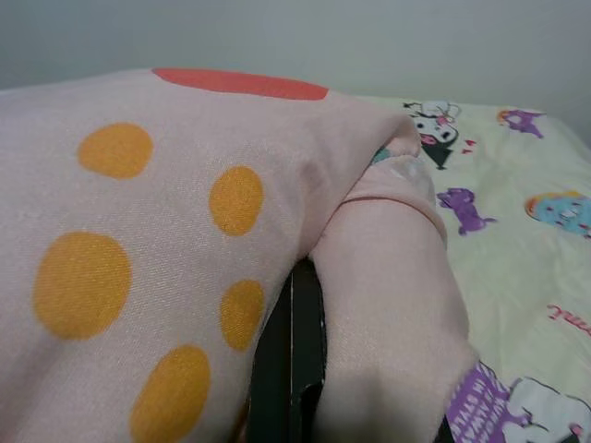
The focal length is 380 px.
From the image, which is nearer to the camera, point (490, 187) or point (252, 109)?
point (252, 109)

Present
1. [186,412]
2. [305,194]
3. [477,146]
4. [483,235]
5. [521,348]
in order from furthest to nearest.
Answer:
[477,146], [483,235], [521,348], [305,194], [186,412]

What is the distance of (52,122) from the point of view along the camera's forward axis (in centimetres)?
7.2

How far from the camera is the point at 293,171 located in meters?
0.086

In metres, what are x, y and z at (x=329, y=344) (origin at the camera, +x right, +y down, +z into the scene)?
(0.006, 0.024, 0.070)

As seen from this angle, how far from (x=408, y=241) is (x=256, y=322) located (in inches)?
1.62

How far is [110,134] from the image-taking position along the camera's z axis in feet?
0.236

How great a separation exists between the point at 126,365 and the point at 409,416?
46 mm

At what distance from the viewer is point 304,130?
9.5cm

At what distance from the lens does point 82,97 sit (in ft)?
0.263

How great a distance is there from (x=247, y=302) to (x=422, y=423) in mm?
36

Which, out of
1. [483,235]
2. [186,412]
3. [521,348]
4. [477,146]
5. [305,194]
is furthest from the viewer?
[477,146]

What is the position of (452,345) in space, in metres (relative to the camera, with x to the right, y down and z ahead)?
(0.030, 0.024, 0.070)

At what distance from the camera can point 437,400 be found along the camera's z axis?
63 mm

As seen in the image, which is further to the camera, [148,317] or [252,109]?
[252,109]

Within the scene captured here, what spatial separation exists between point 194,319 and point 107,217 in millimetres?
23

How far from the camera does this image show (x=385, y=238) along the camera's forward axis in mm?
88

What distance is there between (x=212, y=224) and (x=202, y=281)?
1.1cm

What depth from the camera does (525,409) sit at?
37.3cm

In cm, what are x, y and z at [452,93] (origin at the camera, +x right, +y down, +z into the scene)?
(38.8, -30.9, 91.8)

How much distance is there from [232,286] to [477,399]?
406 millimetres

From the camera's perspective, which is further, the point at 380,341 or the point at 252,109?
the point at 252,109

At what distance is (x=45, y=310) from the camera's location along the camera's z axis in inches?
2.23
